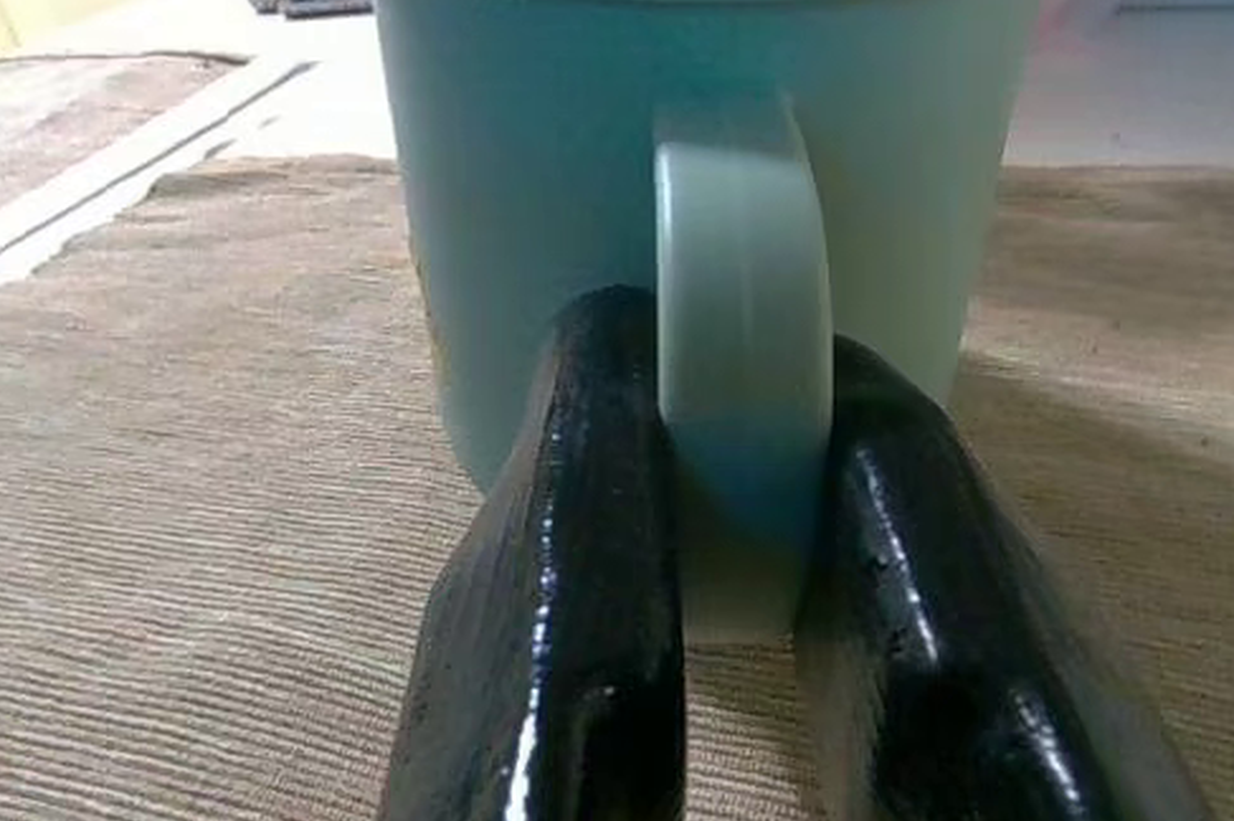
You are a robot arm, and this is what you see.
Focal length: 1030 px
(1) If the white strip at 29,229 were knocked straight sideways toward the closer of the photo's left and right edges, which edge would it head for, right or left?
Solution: left
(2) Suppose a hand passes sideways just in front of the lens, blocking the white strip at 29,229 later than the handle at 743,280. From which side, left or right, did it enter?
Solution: right
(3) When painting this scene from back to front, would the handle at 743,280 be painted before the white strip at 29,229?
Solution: no
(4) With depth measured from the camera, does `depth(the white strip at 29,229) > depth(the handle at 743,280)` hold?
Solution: yes
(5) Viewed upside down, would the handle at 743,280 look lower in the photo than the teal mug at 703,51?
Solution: no
